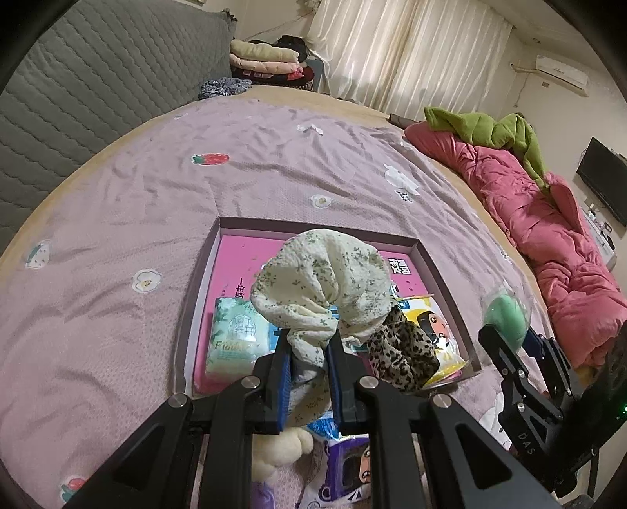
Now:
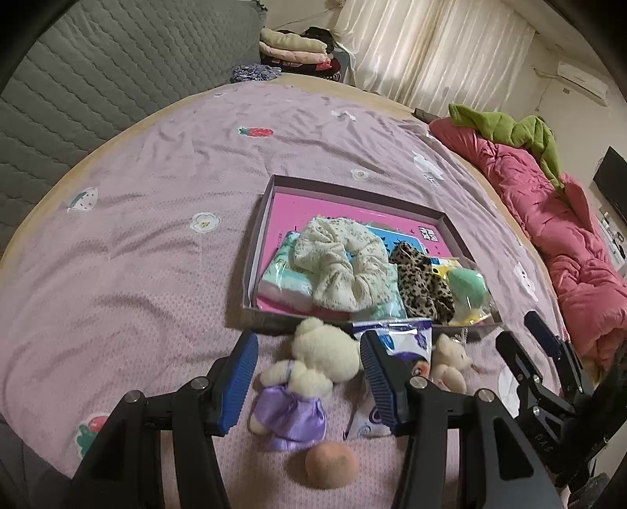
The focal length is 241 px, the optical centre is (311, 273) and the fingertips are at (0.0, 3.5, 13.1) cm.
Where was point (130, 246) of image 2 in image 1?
[80, 309]
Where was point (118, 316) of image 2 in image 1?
[74, 388]
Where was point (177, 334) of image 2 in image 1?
[124, 411]
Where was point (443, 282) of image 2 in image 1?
[417, 331]
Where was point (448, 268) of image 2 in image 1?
[421, 310]
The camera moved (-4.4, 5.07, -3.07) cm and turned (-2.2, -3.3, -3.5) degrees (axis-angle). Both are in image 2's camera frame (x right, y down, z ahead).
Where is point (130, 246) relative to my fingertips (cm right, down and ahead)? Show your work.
Same point in image 1: (80, 309)
Lens distortion: too large to triangulate
Depth by eye ≈ 22.2 cm
Right of the camera ≈ -21.1 cm
Down from the camera ≈ -3.1 cm
From the fingertips = (right, down, depth) − fingertips = (-21.1, -3.1, 22.2) − (0.0, 3.5, 13.1) = (-21.1, -6.6, 9.1) cm
Is that point where the fingertips would close? no
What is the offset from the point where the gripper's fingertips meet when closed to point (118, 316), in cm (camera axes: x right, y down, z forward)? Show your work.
Same point in image 1: (74, 388)
Lens distortion: too large to triangulate
Depth by eye ≈ 16.4 cm
Right of the camera ≈ -17.5 cm
Down from the camera ≈ 3.9 cm
From the fingertips = (right, down, depth) − fingertips = (-17.5, 3.9, 16.4) − (0.0, 3.5, 13.1) = (-17.5, 0.4, 3.3) cm
Is that point where the fingertips would close? no
